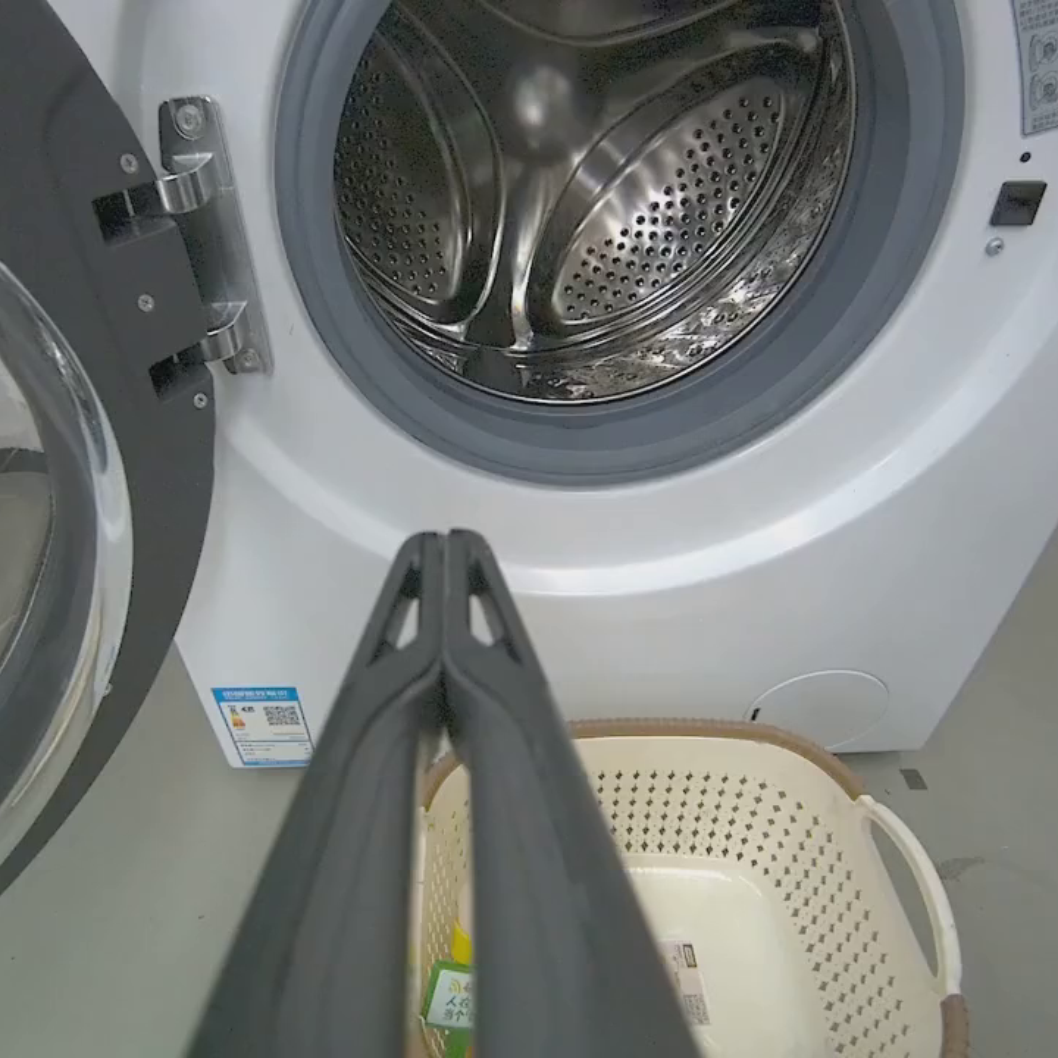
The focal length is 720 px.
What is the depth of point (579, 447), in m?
0.451
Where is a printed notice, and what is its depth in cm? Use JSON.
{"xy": [263, 717], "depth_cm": 58.4}
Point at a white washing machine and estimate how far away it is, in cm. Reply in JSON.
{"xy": [269, 347], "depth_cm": 40.6}
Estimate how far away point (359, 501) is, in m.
0.471
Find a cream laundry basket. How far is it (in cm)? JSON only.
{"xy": [739, 810], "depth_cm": 52.9}
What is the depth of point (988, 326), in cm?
38.6
